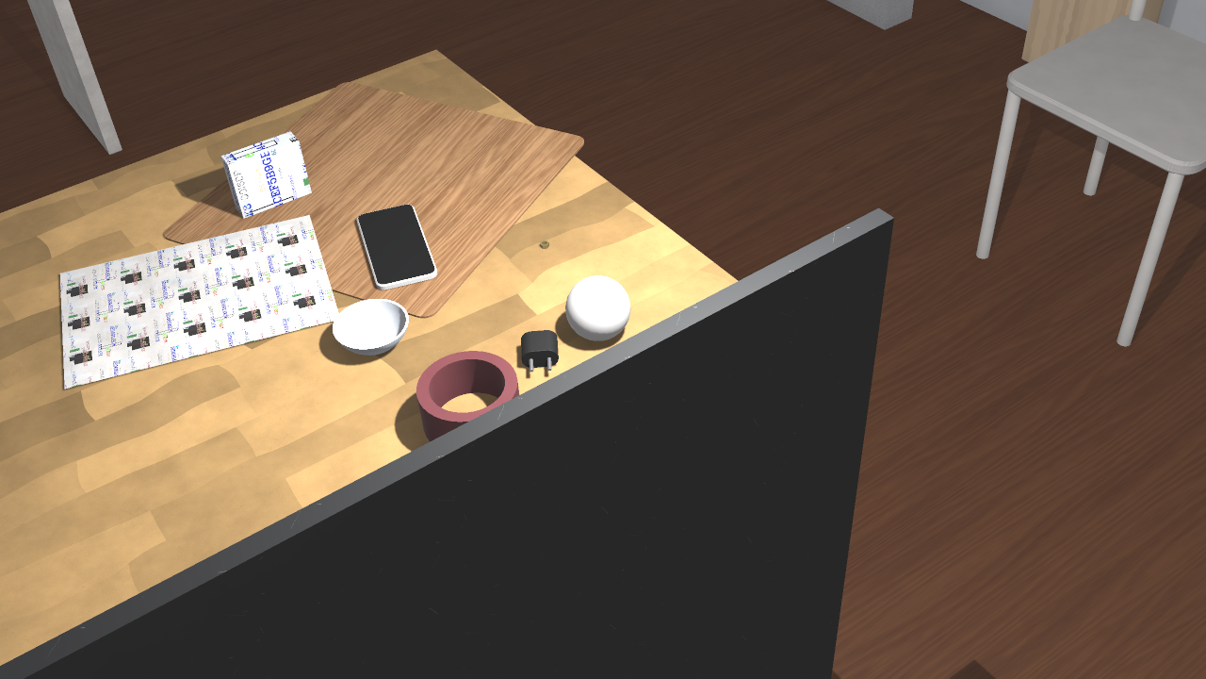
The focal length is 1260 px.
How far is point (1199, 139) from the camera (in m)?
2.365
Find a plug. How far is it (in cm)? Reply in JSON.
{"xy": [539, 349], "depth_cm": 131.5}
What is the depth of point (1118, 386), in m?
2.536
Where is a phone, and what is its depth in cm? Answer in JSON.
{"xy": [396, 247], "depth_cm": 147.9}
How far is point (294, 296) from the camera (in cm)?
143.2
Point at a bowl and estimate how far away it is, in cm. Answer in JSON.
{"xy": [370, 326], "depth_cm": 138.5}
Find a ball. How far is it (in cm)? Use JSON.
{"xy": [597, 307], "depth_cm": 130.9}
